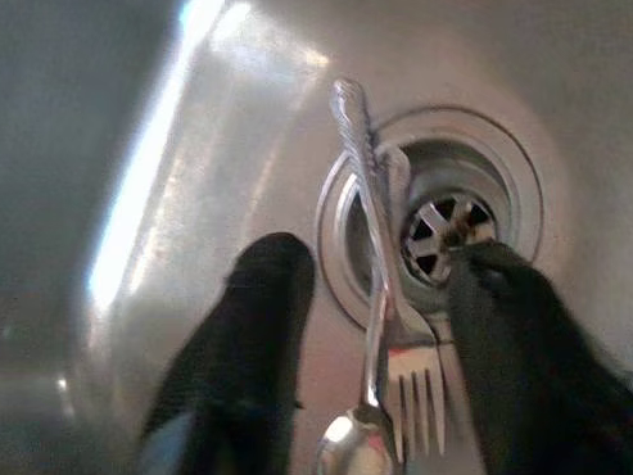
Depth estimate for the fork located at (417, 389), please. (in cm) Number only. 18.7
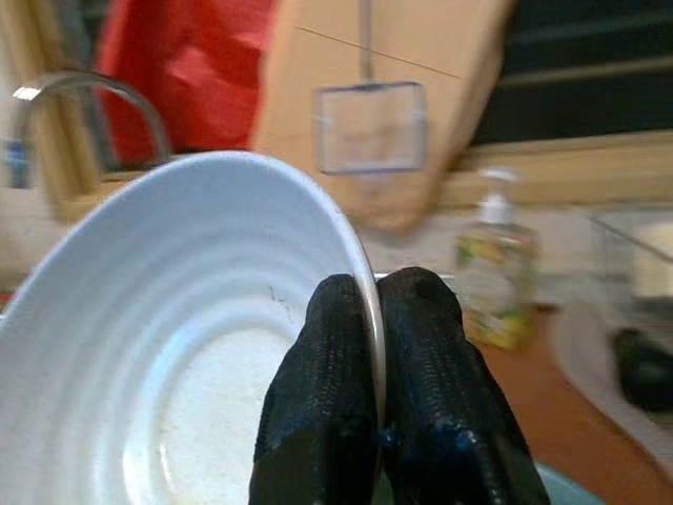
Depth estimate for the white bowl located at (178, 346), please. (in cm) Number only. 16.9
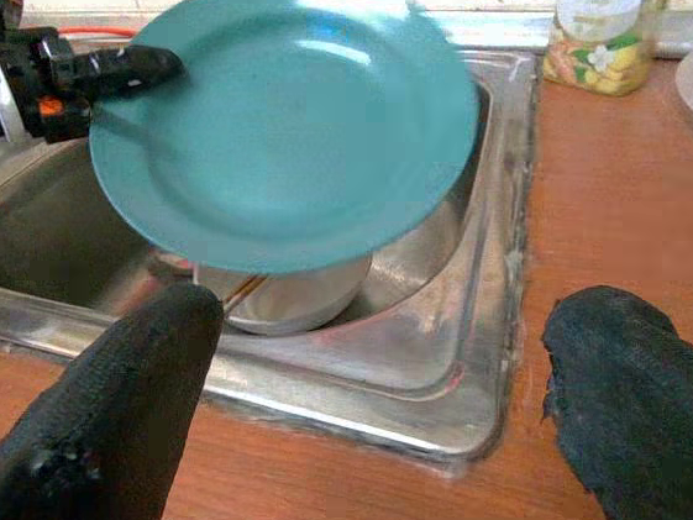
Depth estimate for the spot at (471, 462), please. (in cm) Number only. 16.9
